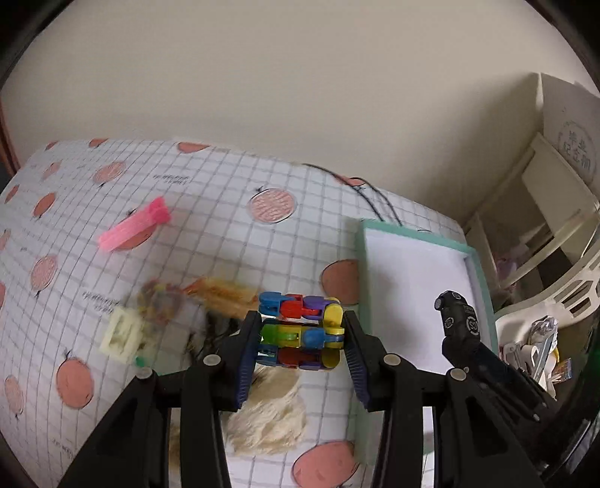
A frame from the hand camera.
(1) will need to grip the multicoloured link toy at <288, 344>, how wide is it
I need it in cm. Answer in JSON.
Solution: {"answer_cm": 3.7}
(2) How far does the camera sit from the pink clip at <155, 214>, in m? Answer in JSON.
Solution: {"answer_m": 0.244}
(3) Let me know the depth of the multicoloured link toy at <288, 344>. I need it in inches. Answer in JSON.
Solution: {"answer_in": 3.9}
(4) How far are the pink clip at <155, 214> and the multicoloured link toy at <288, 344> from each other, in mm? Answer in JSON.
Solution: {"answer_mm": 246}
